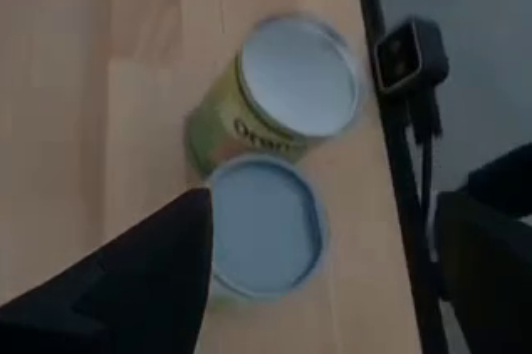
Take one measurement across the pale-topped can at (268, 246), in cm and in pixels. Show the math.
Physical size ≈ 6.5 cm
Endpoints: (265, 156), (271, 298)
Apparent size = √((271 − 265)² + (298 − 156)²) = 142 px
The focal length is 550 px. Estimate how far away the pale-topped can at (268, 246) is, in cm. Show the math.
Distance from the camera = focal length × physical size ÷ apparent size = 550 × 6.5 ÷ 142 = 25.2 cm
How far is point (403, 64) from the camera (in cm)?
38.4
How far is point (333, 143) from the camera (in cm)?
38.0
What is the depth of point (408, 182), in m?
0.387
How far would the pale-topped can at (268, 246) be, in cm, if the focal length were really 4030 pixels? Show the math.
Distance from the camera = focal length × physical size ÷ apparent size = 4030 × 6.5 ÷ 142 = 184.5 cm
